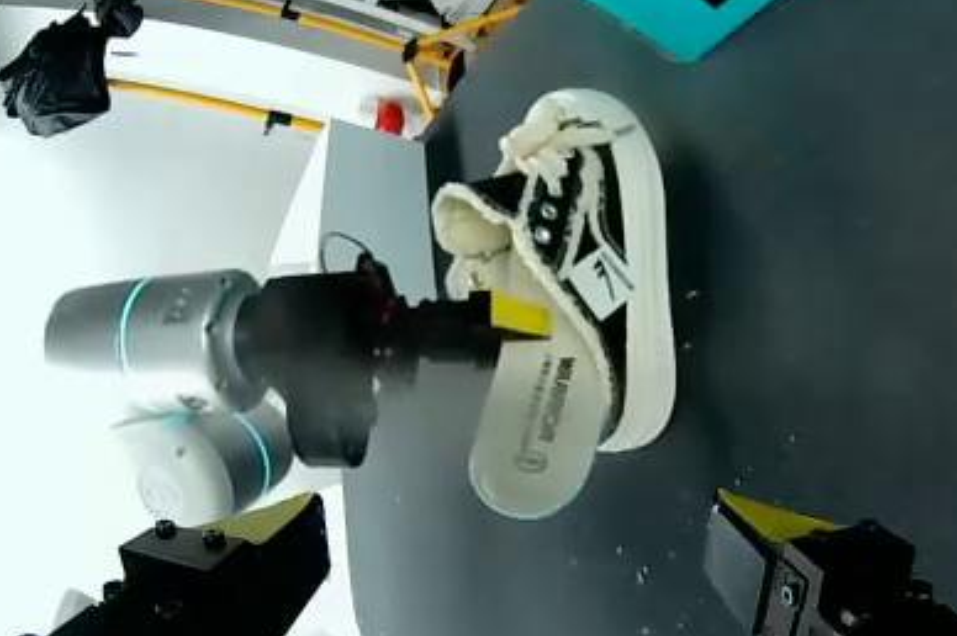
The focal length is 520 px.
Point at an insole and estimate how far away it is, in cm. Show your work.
Location: (548, 403)
Edge pixels: (491, 389), (608, 403)
Apparent span = sqrt((608 - 491)^2 + (403 - 389)^2) = 118 px
Actual span: about 6.6 cm
Distance from the camera = focal length * actual span / apparent span = 520 * 6.6 / 118 = 29.1 cm
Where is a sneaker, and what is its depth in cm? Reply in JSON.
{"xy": [563, 230], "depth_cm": 28.9}
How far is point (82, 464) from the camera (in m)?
1.109
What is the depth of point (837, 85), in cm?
22.2
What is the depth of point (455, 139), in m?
0.610
